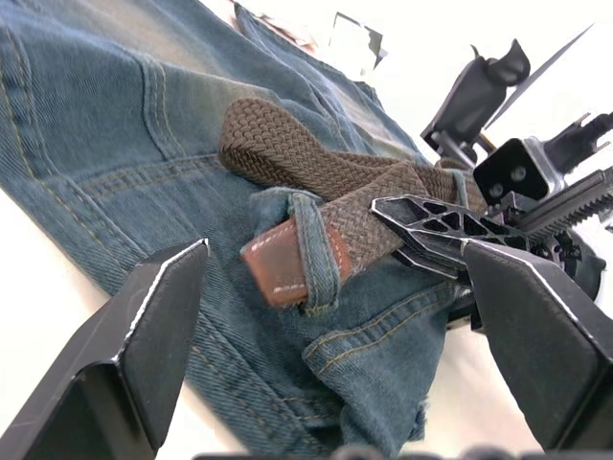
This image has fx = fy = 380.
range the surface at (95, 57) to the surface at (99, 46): 8 millimeters
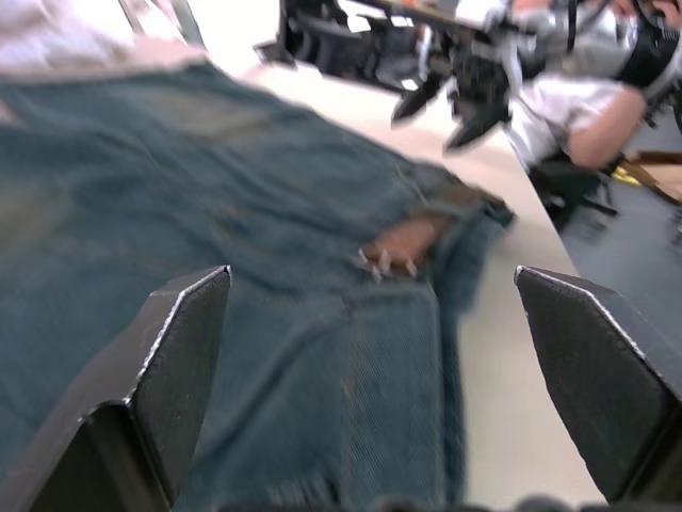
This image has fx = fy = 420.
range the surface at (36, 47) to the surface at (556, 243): 614 millimeters
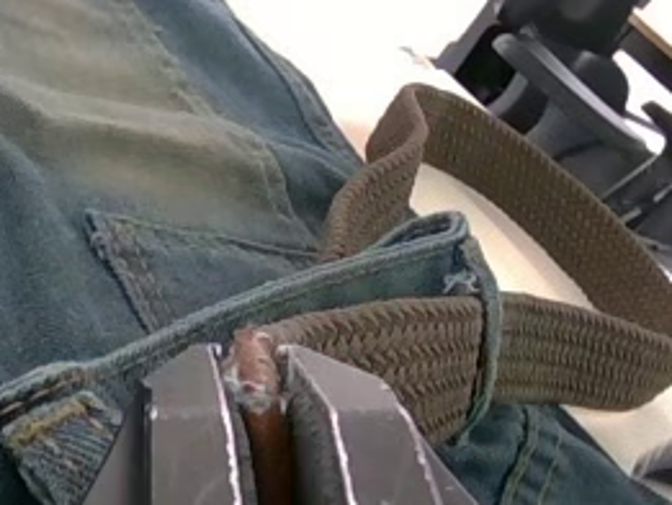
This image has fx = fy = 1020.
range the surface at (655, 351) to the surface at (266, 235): 119 millimeters
